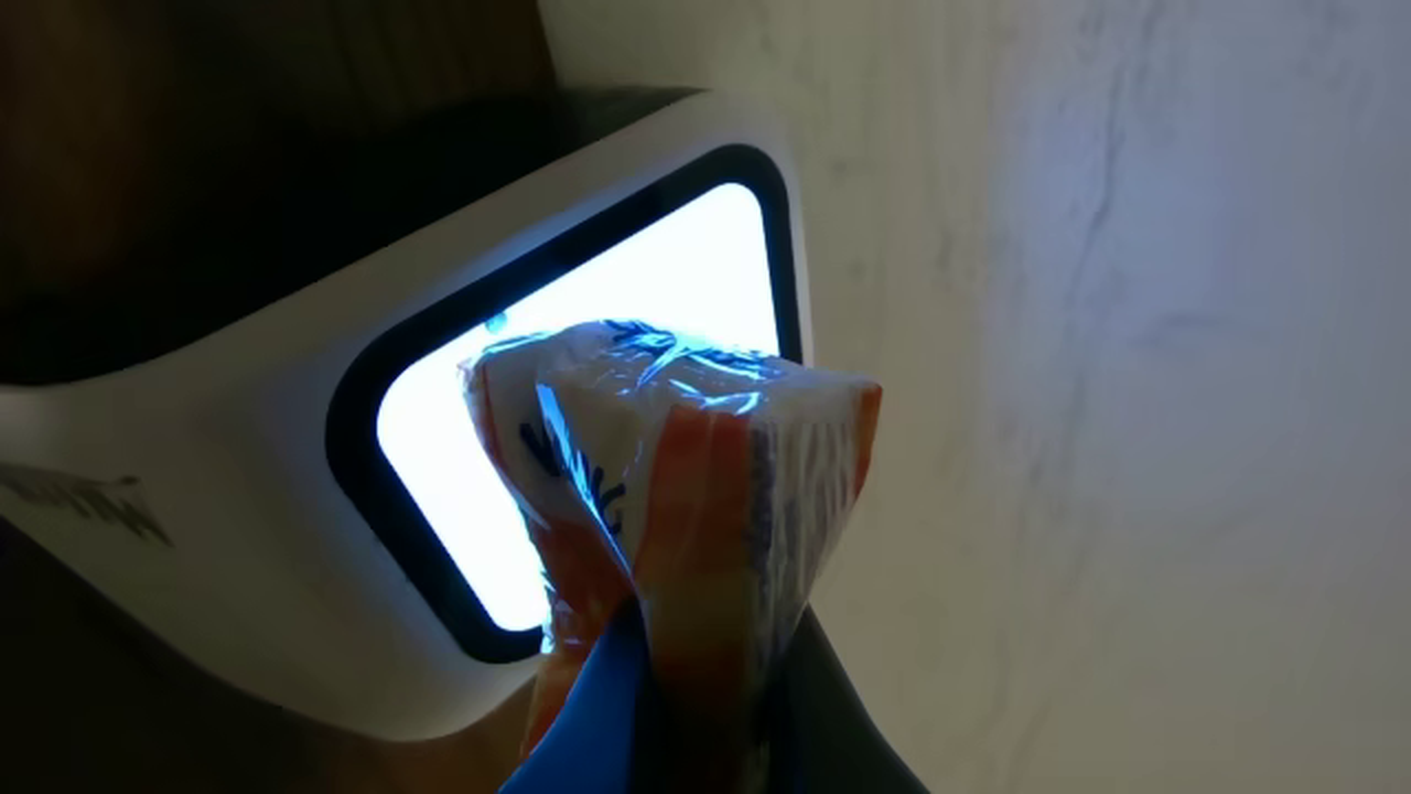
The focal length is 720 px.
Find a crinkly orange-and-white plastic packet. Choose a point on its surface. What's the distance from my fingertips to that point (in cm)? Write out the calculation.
Where the fingertips would meet: at (697, 656), depth ≈ 9.5 cm
Crinkly orange-and-white plastic packet: at (677, 451), depth ≈ 7.0 cm
Forward = object depth − fingertip depth = 7.0 − 9.5 = -2.5 cm
Right of the fingertips ≈ -0.2 cm
Down from the fingertips ≈ -2.9 cm
Total distance = √(forward² + right² + down²) = √((-2.5)² + (-0.2)² + (-2.9)²) = 3.8 cm
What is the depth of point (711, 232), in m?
0.119
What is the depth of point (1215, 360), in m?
0.162
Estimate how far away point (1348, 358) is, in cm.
15.0
